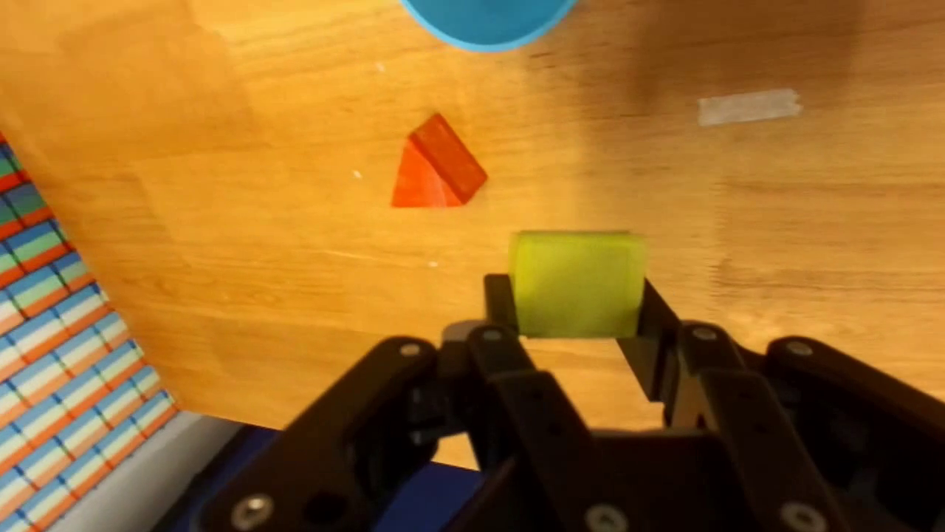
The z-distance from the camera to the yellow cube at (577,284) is 14.8 centimetres.
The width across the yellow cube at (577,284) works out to 3.6 centimetres.
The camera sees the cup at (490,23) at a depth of 22.7 centimetres.
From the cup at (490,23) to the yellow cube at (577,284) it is 13.4 centimetres.
